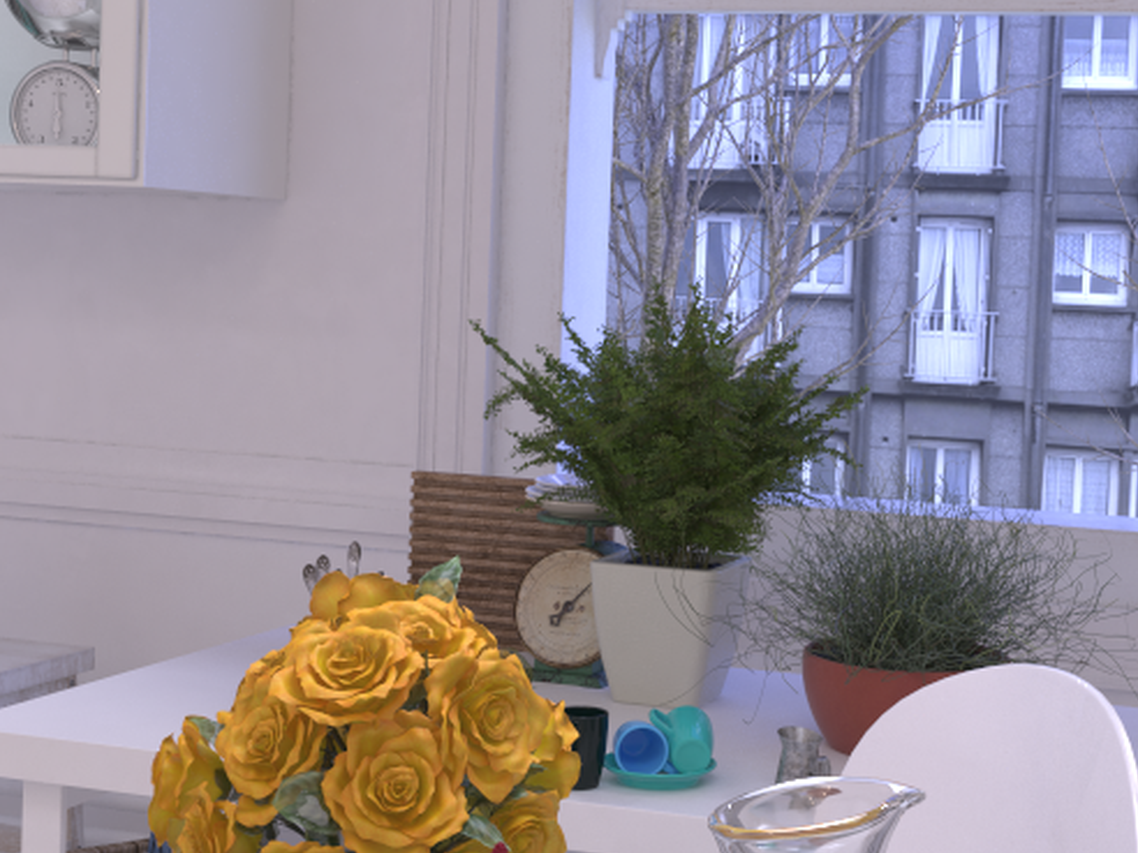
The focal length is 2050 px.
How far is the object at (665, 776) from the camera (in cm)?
212.9
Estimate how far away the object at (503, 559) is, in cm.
282.4
